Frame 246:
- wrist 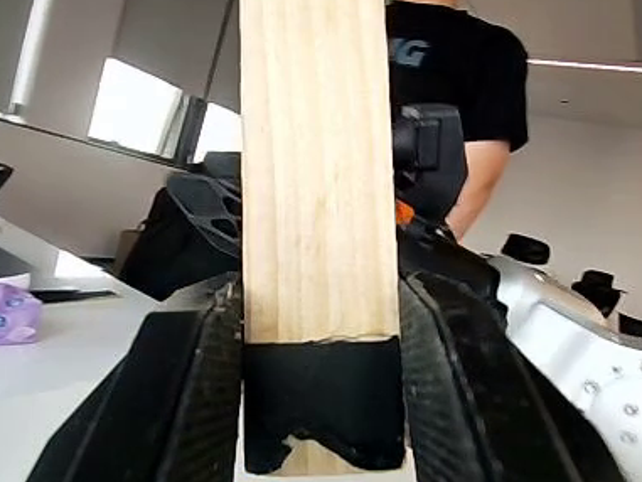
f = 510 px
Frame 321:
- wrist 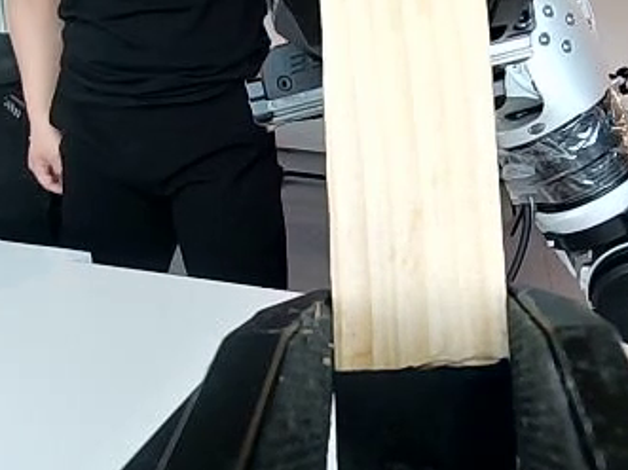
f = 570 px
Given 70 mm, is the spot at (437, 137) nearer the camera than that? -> nope
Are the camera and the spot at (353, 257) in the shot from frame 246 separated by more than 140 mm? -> nope
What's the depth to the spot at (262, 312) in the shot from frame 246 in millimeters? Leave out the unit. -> 94
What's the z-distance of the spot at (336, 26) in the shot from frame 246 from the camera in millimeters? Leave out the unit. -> 103
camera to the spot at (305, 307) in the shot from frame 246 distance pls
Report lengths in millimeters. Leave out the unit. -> 94
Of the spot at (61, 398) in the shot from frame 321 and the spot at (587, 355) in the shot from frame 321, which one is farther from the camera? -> spot at (61, 398) in the shot from frame 321
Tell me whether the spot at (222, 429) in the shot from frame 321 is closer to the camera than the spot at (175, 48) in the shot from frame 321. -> yep
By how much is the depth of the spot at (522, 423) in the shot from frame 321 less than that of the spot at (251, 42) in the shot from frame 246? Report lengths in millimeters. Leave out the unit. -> 24
